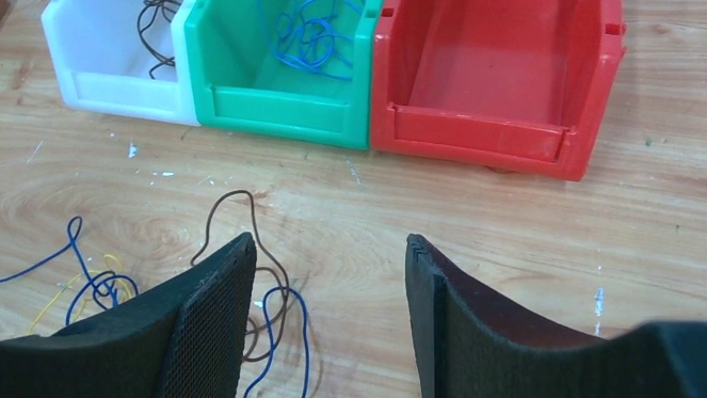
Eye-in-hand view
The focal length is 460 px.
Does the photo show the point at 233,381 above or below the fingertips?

below

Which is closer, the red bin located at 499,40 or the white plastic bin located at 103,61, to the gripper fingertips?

the red bin

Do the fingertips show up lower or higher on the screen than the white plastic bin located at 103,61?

lower

